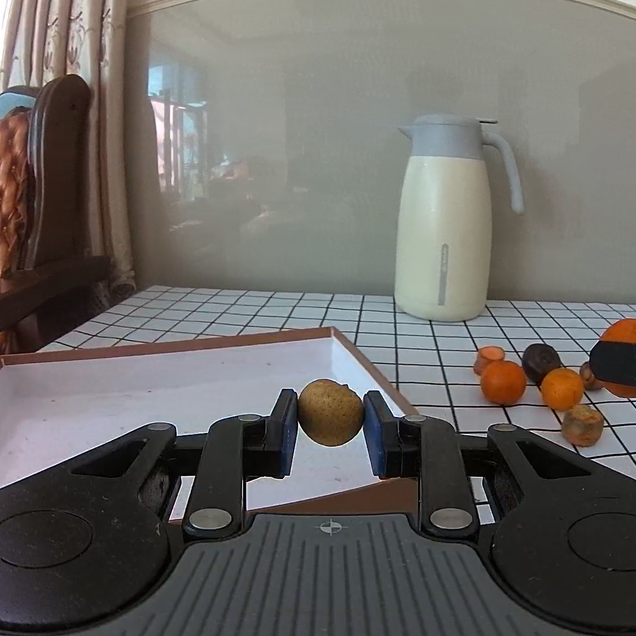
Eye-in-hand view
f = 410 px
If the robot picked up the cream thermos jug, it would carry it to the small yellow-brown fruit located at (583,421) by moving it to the right in the frame.
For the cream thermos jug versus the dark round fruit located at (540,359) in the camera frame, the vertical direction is up.
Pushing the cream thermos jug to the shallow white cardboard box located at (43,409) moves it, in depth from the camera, closer
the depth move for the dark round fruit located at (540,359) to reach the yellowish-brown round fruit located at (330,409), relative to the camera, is closer
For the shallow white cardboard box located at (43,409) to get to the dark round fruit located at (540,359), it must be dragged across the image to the right.
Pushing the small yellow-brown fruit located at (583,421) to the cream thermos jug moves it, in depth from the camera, farther
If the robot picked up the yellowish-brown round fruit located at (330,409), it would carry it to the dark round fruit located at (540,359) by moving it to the right in the frame.
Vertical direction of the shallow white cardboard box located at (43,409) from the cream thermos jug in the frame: down
